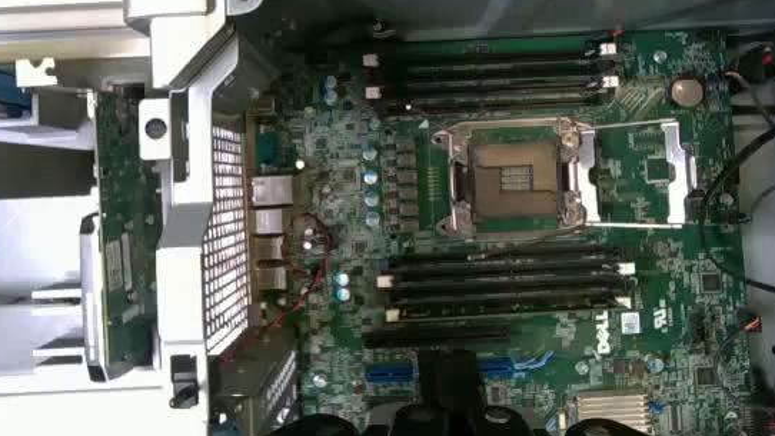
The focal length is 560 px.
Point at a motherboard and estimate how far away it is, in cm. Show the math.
Location: (512, 173)
Edge pixels: (263, 264), (702, 250)
Apparent size = √((702 − 263)² + (264 − 250)²) = 439 px
Actual size ≈ 27.6 cm
Distance = focal length × actual size / apparent size = 560 × 27.6 / 439 = 35.2 cm
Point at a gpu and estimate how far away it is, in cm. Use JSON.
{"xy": [120, 230], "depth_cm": 31.2}
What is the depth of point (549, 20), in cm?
32.9
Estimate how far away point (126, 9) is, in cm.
21.7
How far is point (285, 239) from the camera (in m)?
0.35
